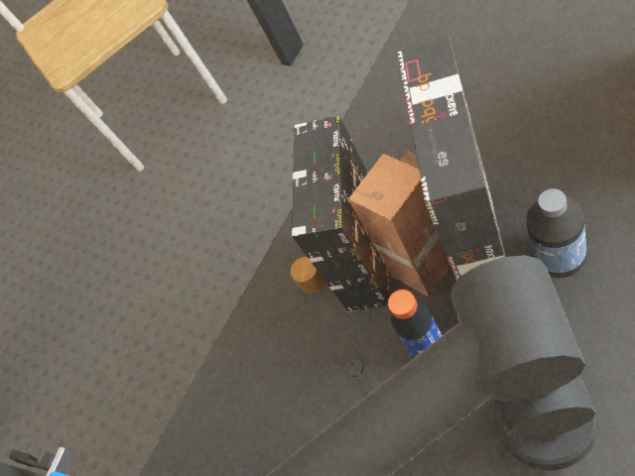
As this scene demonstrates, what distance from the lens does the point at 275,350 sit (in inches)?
39.43

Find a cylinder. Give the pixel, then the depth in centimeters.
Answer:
[307, 276], 100.0 centimeters

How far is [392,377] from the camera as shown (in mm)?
628

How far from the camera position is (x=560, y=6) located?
1131 mm

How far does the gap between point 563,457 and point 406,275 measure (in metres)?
0.289

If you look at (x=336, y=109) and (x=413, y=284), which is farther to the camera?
(x=336, y=109)

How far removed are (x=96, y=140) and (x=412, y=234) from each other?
7.024 ft

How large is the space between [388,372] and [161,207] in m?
1.671

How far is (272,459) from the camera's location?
36.44 inches

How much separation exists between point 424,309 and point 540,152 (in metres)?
0.327

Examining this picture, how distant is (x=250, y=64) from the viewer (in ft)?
8.730

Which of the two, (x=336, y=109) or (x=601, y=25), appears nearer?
(x=601, y=25)

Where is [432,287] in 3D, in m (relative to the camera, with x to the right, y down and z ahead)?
(0.150, 0.064, 0.956)

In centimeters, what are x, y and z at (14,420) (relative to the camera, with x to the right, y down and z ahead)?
(-92.3, 55.7, 222.9)

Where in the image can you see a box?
(448, 157)

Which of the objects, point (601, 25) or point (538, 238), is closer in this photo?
point (538, 238)

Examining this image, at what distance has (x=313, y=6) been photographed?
8.869ft

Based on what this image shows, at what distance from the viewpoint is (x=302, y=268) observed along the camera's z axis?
100.9cm

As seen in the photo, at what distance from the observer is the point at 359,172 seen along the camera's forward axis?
3.087ft
